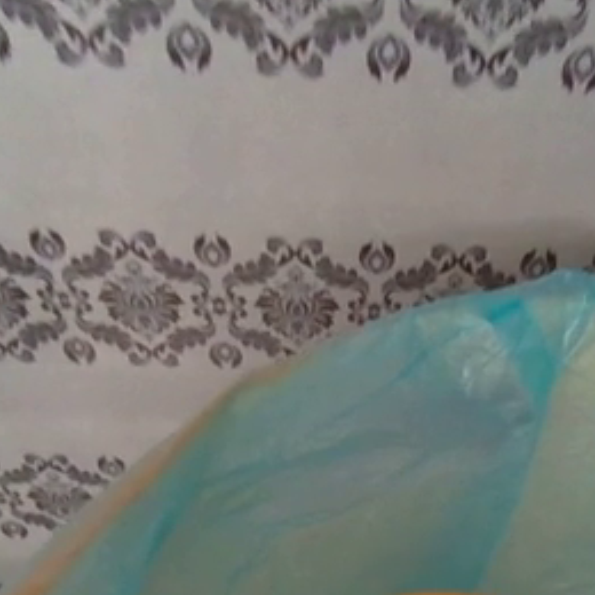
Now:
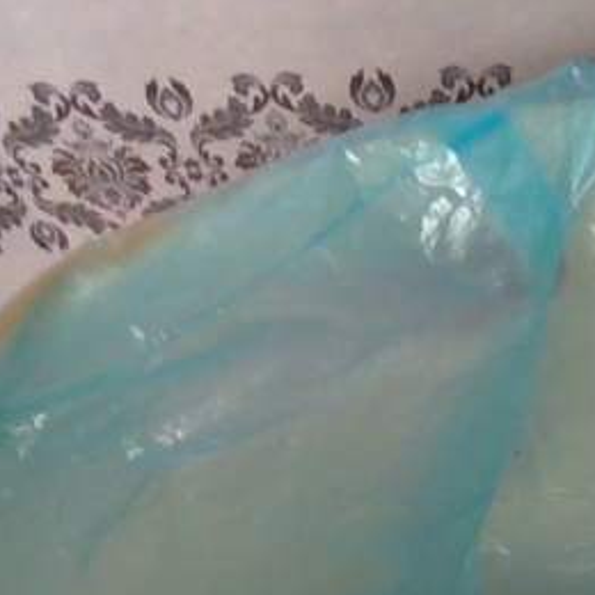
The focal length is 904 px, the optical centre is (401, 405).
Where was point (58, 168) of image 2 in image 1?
[103, 296]
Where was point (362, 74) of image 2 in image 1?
[371, 245]
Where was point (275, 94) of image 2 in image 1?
[299, 254]
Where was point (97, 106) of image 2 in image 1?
[151, 251]
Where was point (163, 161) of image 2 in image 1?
[195, 297]
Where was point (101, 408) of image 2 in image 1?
[256, 484]
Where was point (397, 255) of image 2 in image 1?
[446, 391]
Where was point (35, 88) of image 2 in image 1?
[101, 233]
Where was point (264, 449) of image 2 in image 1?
[338, 524]
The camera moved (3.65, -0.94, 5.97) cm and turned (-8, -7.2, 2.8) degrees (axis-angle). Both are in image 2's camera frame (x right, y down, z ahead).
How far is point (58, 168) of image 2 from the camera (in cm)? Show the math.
Match in image 1: (103, 296)
Lens distortion: small
Without the rotation = (103, 296) rotated by (8, 7.2, -2.8) degrees = (211, 183)
Parallax in x = 211 − 58 = 153 px
Pixels from centre = 211 − 401 = -190 px
Depth = (focal length × move right − pixels from centre × move ahead) ÷ parallax = (904 × 3.65 − (-190) × 5.97) ÷ 153 = (3299.6 − (-1134.3)) ÷ 153 = 4433.9 ÷ 153 = 29.0 cm
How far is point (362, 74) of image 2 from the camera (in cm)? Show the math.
Match in image 1: (371, 245)
Lens distortion: small
Without the rotation = (371, 245) rotated by (8, 7.2, -2.8) degrees = (475, 109)
Parallax in x = 475 − 362 = 113 px
Pixels from centre = 475 − 401 = 74 px
Depth = (focal length × move right − pixels from centre × move ahead) ÷ parallax = (904 × 3.65 − 74 × 5.97) ÷ 113 = (3299.6 − 441.78) ÷ 113 = 2857.82 ÷ 113 = 25.3 cm
